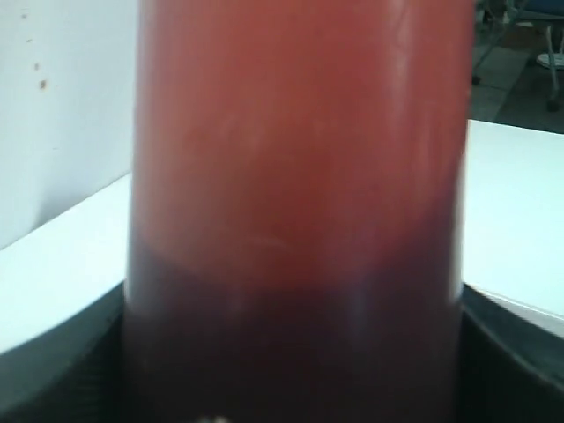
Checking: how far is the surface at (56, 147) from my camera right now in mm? 429
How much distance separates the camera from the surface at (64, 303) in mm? 361
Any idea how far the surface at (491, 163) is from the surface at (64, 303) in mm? 459
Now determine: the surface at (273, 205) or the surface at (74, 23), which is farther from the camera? surface at (74, 23)
